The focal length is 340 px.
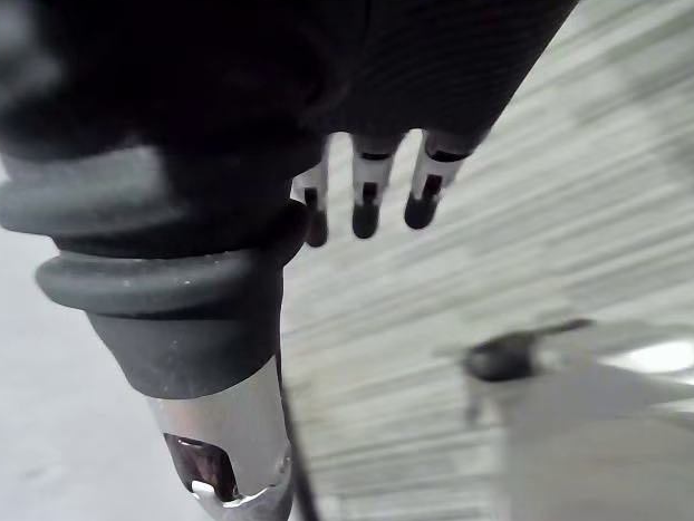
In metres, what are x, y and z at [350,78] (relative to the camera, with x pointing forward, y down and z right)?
(0.067, -0.035, 0.001)

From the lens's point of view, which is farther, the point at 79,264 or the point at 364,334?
the point at 364,334

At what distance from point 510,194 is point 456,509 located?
53.9cm

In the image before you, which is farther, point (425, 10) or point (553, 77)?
point (553, 77)

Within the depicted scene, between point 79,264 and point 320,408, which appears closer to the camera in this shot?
point 79,264

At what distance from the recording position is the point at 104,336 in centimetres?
6.3

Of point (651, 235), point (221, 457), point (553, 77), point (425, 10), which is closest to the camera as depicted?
point (425, 10)

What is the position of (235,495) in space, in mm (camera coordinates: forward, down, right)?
(82, 59, -28)

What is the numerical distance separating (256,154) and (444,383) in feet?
2.01

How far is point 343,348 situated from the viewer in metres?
0.68

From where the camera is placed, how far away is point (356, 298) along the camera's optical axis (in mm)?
692

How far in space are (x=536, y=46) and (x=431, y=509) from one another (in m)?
0.68

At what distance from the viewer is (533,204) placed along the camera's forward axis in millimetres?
591

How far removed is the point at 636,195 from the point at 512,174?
0.591 ft

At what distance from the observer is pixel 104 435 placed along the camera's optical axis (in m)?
0.40

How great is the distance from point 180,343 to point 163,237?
21 mm

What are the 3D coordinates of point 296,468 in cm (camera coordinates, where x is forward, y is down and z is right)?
(66.3, 41.8, -10.2)

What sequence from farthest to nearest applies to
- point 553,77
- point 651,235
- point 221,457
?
point 553,77
point 651,235
point 221,457

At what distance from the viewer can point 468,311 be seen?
0.60 m

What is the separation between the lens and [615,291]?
0.52 metres

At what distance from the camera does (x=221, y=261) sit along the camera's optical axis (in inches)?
2.16

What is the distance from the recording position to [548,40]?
0.07 meters

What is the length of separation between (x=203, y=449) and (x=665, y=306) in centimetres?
64.2
